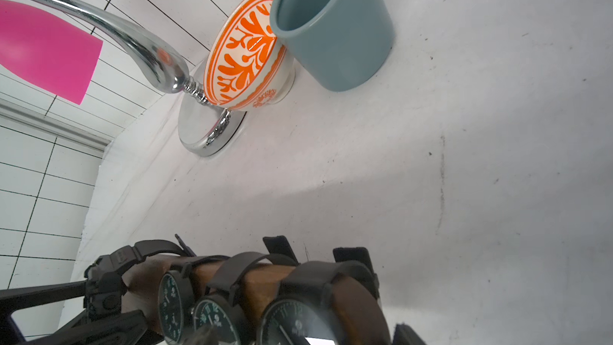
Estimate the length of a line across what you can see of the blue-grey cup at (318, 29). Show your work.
True span ≈ 9.6 cm
Edges: (272, 29), (394, 29)
Span in pixels = 394 - 272 = 122 px
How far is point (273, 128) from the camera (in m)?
0.28
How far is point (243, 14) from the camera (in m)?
0.27
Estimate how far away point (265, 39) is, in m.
0.29
